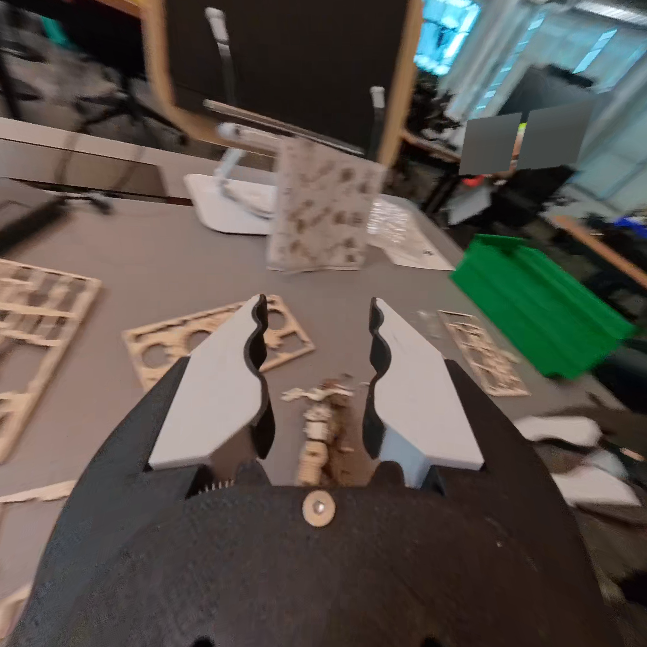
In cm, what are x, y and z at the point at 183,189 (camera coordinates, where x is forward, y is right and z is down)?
(43.8, -22.6, -21.6)

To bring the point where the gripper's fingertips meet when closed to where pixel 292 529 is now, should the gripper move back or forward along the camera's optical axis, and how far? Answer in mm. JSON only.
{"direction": "back", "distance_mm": 105}

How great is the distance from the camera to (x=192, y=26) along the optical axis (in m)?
0.253

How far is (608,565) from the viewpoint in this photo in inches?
12.61

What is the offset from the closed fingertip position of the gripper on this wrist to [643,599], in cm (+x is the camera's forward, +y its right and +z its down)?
(19.0, 40.4, 36.3)

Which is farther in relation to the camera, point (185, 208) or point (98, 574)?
point (185, 208)

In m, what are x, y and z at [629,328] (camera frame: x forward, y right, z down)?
(0.522, 0.588, 0.009)

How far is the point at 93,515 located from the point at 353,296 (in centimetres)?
39.3

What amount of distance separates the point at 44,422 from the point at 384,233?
61.1cm

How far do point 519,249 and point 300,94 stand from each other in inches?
23.68

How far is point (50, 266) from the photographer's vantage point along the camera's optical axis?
0.883 feet

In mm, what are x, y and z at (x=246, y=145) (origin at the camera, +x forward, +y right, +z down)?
(320, -91, -210)

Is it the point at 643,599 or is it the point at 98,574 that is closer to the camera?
the point at 98,574

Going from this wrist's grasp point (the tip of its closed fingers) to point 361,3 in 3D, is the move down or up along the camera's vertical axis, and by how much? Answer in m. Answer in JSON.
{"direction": "up", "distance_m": 0.363}

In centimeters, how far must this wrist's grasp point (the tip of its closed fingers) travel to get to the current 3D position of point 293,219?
24.0

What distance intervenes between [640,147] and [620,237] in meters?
5.820

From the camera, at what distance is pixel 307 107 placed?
0.332 m

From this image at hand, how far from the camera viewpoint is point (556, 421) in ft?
0.868

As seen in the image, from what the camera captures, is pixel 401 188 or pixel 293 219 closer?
pixel 293 219

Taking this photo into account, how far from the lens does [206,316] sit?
0.983 feet

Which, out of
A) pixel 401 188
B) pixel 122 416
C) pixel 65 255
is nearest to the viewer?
pixel 122 416

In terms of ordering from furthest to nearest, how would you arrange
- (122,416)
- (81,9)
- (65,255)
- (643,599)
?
(81,9) → (643,599) → (65,255) → (122,416)

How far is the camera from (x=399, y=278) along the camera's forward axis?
515mm

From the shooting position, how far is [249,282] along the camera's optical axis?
1.180ft

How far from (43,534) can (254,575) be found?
0.210 meters

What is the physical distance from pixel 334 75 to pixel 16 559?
50.8 cm

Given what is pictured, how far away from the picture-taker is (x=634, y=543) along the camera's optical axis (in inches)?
12.91
